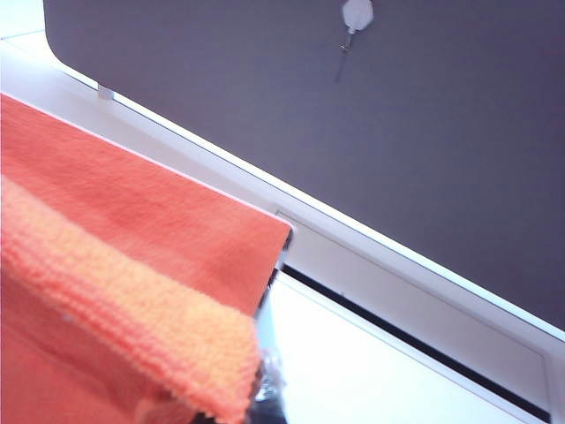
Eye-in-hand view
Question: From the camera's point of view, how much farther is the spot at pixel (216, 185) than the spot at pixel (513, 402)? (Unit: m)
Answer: 0.104 m

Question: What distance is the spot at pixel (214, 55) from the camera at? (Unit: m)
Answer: 0.486 m

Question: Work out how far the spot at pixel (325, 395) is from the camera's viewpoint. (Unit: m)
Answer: 0.368 m

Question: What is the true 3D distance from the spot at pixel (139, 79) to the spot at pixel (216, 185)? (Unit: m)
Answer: 0.181 m

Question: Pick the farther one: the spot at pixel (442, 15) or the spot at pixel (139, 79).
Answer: the spot at pixel (139, 79)

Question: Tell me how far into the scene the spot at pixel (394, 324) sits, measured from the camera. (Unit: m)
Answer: 0.455 m

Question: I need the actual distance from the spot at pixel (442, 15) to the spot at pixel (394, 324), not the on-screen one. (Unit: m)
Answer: 0.322 m

